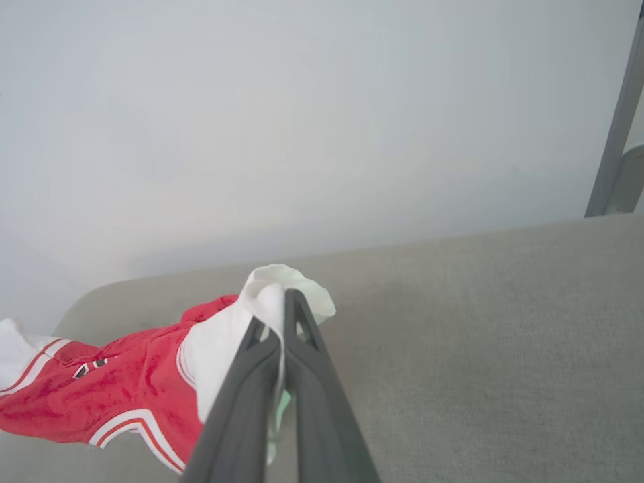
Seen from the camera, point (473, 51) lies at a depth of 15 inches.
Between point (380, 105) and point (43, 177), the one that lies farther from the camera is point (43, 177).
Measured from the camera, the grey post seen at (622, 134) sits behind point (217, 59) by 4 inches.
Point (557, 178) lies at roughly 19 inches from the camera.
